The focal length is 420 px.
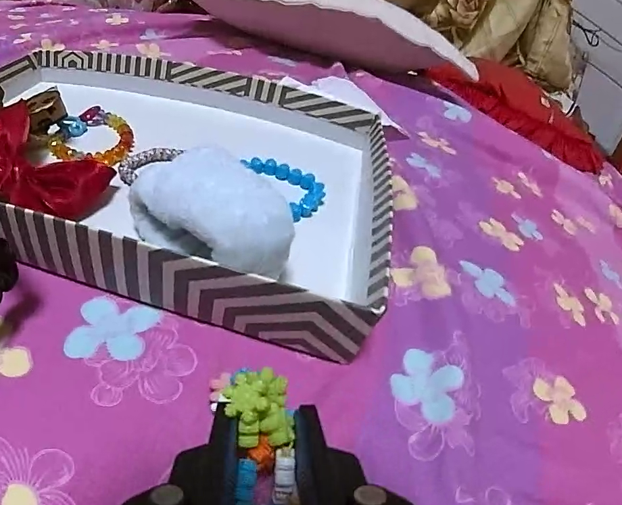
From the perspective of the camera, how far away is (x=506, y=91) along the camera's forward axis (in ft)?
1.976

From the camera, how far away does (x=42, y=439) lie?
0.364 ft

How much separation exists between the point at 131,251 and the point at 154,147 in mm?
143

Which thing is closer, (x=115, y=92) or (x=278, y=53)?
(x=115, y=92)

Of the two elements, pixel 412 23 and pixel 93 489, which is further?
pixel 412 23

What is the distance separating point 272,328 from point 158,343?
4.7 cm

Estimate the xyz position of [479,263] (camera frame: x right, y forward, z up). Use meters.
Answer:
(0.119, 0.276, -0.005)

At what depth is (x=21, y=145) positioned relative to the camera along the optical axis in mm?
191

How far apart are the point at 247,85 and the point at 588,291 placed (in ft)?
1.124

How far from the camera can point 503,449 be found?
16.4 centimetres

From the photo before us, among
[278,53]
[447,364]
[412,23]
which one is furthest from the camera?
[278,53]

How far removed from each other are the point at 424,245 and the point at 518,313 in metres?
0.081

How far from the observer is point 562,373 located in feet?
0.716

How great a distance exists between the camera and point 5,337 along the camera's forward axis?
0.134m

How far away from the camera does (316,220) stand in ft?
0.815

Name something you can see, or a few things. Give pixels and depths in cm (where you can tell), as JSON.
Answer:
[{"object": "bedspread", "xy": [516, 321], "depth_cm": 24.0}, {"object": "striped box", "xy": [211, 287], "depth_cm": 15.4}, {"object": "pale blue fluffy band", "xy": [211, 216]}, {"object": "colourful pompom hair tie", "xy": [259, 409]}]

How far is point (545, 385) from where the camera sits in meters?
0.206

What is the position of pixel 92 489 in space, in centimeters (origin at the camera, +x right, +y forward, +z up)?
(-7.1, 10.5, -7.6)
